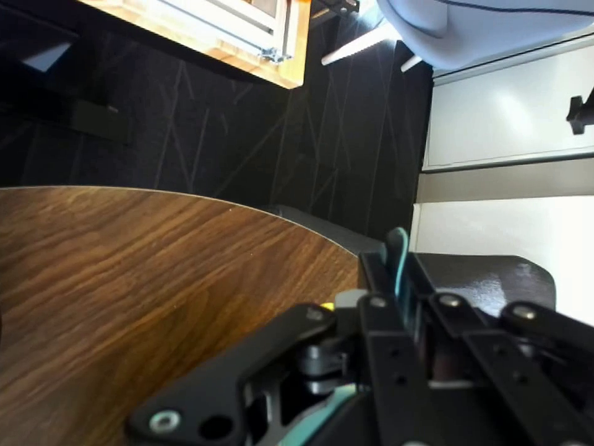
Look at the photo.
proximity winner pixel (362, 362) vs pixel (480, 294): pixel (362, 362)
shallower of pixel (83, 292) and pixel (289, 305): pixel (83, 292)
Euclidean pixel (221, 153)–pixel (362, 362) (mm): 1455
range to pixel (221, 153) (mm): 1516
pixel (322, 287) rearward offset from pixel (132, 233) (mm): 87
